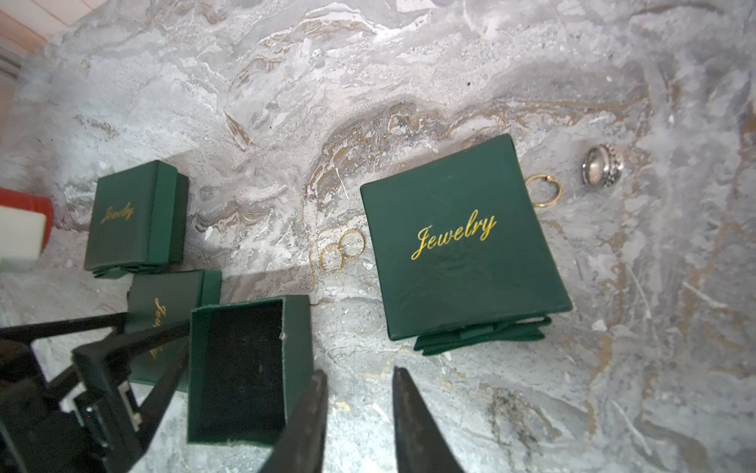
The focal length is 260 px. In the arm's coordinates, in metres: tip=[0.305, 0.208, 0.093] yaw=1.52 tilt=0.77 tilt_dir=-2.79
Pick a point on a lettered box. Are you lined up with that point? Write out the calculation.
Lettered box: pixel (462, 241)
Spot straight below the gripper: (409, 348)
Error right in the image ≈ 0.036 m
Error up in the image ≈ 0.056 m
Image right, in the arm's axes = (cos(yaw), sin(yaw)) = (cos(1.52), sin(1.52)) = (0.051, 0.999)
Image up, in the arm's axes = (-sin(yaw), cos(yaw)) = (-0.999, 0.051)
Move = error right * image right + error up * image up = 0.036 * (0.051, 0.999) + 0.056 * (-0.999, 0.051) = (-0.054, 0.039) m
New position = tip + move = (0.305, 0.208) + (-0.054, 0.039) = (0.251, 0.247) m
Length of the move = sqrt((-0.054)^2 + 0.039^2) = 0.067 m
Lined up (within 0.02 m)? 0.067 >= 0.02, so no
